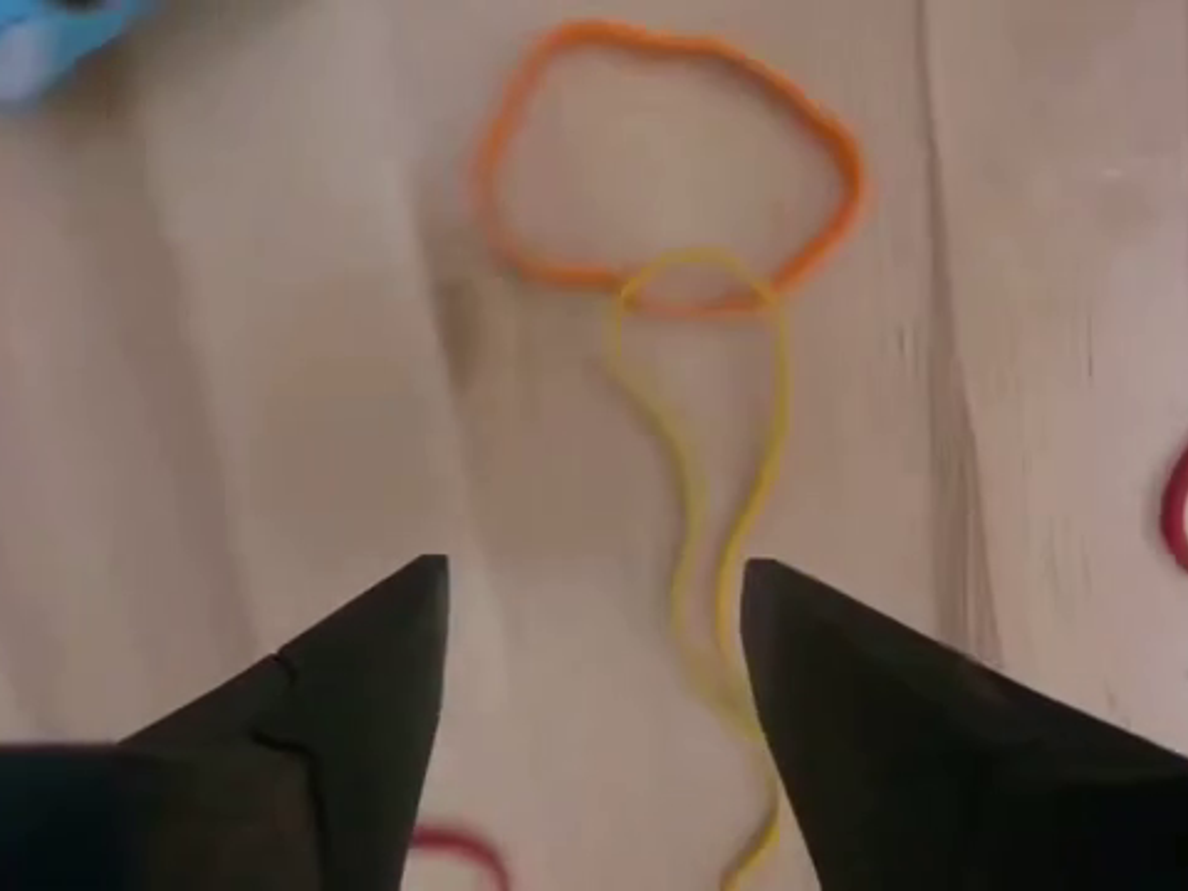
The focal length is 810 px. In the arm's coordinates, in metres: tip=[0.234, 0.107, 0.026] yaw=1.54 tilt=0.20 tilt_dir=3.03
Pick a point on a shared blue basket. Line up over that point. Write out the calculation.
Shared blue basket: at (6, 45)
Where the gripper would land: (588, 516)
Gap right in the image ≈ -0.086 m
Gap up in the image ≈ 0.074 m
Image right, in the arm's axes = (cos(yaw), sin(yaw)) = (cos(1.54), sin(1.54)) = (0.031, 1.000)
Image up, in the arm's axes = (-sin(yaw), cos(yaw)) = (-1.000, 0.031)
Move = gap right × image right + gap up × image up = -0.086 × (0.031, 1.000) + 0.074 × (-1.000, 0.031) = (-0.077, -0.084) m
Target = tip + move = (0.234, 0.107) + (-0.077, -0.084) = (0.157, 0.023) m
Length of the move = √((-0.077)² + (-0.084)²) = 0.114 m
Lined up to begin with (within 0.02 m)? 0.114 ≥ 0.02, so no
